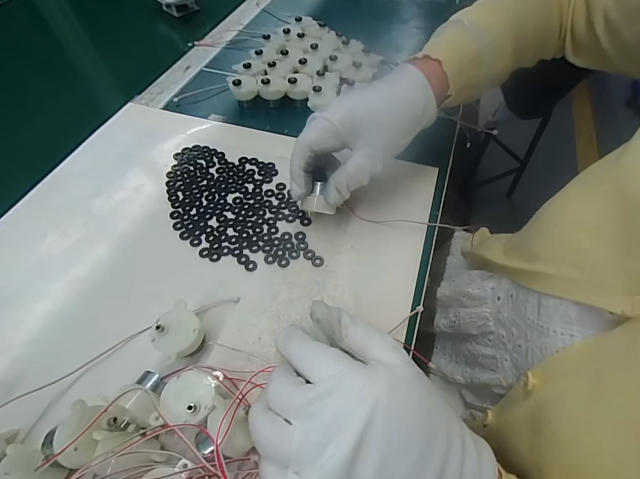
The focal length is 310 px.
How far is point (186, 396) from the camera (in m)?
0.19
